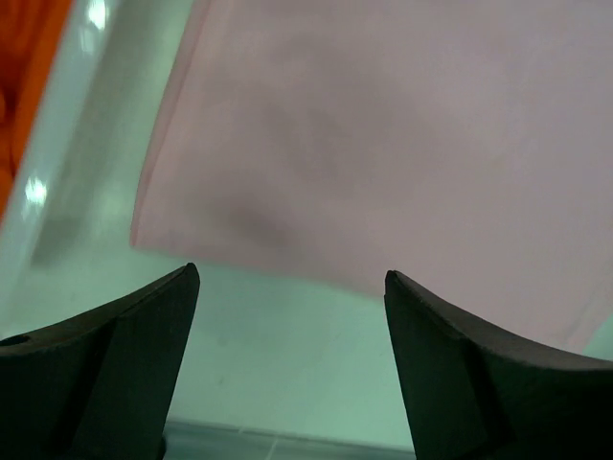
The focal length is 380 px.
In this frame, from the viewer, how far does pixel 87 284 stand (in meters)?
0.274

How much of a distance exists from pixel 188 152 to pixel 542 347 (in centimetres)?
25.0

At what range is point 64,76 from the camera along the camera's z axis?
0.154m

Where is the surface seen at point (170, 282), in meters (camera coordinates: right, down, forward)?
(-0.044, 0.016, 0.123)

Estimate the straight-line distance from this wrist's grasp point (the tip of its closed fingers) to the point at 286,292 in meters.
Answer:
0.184

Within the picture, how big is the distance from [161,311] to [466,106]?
32.3cm

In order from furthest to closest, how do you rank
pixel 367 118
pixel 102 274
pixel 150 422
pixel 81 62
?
pixel 367 118, pixel 102 274, pixel 81 62, pixel 150 422

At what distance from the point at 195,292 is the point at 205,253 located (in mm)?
147

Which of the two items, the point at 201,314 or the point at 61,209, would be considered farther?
the point at 201,314

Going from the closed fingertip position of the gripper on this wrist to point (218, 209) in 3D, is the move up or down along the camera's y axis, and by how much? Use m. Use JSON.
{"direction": "up", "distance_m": 0.035}

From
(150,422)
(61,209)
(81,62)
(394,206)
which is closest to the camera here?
(150,422)

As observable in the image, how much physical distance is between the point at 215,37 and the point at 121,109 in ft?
0.266

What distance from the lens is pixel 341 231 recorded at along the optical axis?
0.330 meters

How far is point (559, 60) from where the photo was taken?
356 mm

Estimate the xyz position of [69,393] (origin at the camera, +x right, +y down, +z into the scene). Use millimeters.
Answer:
(-45, 31, 70)

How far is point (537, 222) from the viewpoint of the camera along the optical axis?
407mm

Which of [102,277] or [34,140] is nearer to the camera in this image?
[34,140]

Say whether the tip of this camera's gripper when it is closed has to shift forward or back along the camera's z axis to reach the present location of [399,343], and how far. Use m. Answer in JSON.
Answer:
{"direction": "back", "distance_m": 0.023}

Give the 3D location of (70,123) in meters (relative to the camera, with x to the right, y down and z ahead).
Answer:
(-0.103, -0.048, 0.162)

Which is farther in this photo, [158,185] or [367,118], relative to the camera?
[367,118]

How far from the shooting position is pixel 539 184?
1.284 feet

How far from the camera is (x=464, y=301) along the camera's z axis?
404 millimetres

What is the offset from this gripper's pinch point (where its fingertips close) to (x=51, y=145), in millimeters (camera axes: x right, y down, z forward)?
(-105, -56, 12)

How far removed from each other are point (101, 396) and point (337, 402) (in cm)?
34.5

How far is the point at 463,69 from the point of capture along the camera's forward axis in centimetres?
32.4

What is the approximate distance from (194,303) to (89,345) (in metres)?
0.072

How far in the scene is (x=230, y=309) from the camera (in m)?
0.316
